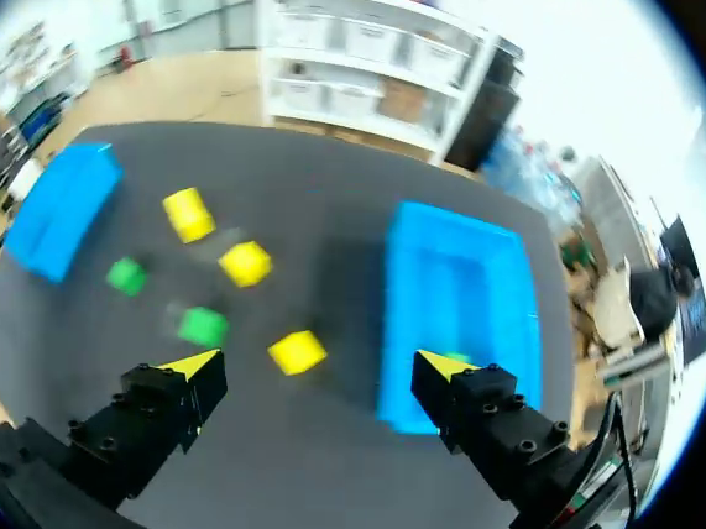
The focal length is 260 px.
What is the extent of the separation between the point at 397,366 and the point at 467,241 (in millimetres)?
193

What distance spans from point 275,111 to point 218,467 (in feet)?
5.38

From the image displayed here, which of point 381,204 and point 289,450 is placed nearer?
point 289,450

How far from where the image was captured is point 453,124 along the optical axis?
1298 mm

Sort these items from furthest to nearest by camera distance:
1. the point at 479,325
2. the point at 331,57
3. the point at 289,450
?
the point at 331,57
the point at 479,325
the point at 289,450

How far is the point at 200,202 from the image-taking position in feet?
1.01

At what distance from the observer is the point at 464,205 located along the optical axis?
0.39m

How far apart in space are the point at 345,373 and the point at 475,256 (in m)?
0.23

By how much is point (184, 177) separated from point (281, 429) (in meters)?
0.37

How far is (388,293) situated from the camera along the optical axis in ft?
0.92

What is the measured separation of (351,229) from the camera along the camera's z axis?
0.33 metres

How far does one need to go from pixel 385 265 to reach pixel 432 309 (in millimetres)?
77

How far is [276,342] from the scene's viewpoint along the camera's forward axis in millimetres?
249

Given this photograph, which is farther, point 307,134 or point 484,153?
point 484,153

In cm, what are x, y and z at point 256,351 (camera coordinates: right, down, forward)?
(-9.6, 8.8, 24.1)

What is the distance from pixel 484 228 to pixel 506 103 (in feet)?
4.69

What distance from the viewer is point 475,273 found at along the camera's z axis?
1.076 ft

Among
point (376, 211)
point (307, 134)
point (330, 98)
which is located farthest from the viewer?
point (330, 98)

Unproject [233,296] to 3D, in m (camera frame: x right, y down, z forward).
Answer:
(-0.129, 0.035, 0.262)

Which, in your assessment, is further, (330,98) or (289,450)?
(330,98)

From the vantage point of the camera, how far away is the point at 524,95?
44.47 inches

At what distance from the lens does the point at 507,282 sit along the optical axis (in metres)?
0.32

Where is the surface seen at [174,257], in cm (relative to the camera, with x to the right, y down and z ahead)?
(-21.6, -0.8, 26.6)
